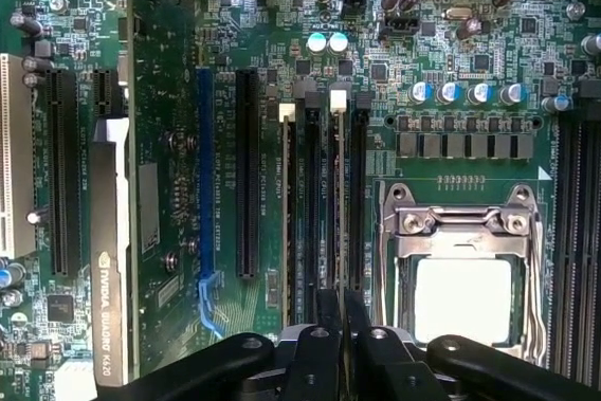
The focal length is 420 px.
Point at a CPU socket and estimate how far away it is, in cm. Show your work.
Position in the image: (462, 275)
Edges: (396, 274), (540, 274)
Apparent span = 540 − 396 = 144 px
Physical span ≈ 6.5 cm
Distance from the camera = focal length × physical span / apparent span = 420 × 6.5 / 144 = 19.0 cm
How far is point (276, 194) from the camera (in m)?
0.19
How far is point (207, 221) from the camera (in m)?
0.18
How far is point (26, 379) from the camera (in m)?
0.19
